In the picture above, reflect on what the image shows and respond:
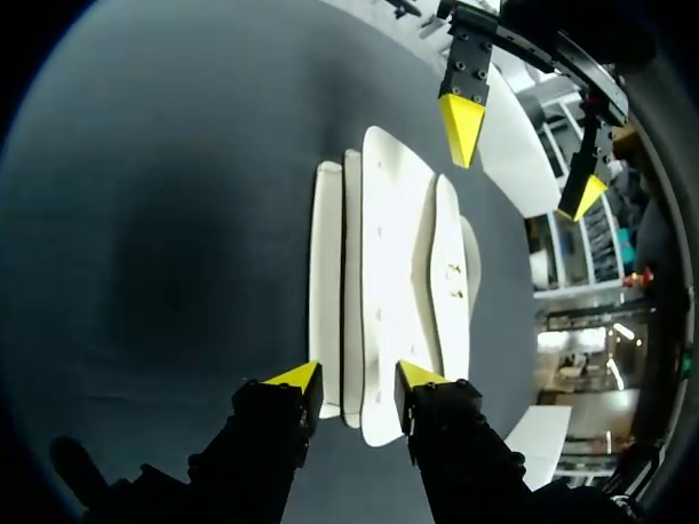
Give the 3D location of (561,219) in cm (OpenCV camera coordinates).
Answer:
(243.3, -53.1, 197.8)

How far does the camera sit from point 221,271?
0.131 metres

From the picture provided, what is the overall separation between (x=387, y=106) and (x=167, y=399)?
0.363 m

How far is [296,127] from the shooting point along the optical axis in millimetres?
181

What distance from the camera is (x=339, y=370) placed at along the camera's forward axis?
0.150 metres

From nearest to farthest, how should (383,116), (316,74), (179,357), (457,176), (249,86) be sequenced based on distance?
(179,357), (249,86), (316,74), (383,116), (457,176)

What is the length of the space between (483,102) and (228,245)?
6.59 inches

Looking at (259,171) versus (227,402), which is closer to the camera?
(227,402)

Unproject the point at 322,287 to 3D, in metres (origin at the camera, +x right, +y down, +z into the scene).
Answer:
(-0.019, 0.017, 0.163)

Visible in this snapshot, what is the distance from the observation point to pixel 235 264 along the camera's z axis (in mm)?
137

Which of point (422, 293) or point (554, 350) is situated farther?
point (554, 350)

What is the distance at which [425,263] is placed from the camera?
0.160 m

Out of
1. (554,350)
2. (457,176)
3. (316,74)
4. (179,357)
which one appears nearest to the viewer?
(179,357)

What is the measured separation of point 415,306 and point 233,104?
20.5 cm

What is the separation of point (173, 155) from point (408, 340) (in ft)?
0.641

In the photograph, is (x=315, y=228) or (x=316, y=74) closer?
(x=315, y=228)

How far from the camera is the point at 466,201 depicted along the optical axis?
0.338 metres

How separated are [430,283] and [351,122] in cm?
17.9

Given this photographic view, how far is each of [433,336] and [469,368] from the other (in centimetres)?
17.9

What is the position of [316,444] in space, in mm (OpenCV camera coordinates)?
(-26, 133, 140)

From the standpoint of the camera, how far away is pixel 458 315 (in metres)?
0.172

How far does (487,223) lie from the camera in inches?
14.98

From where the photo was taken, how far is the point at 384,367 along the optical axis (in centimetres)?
12.2
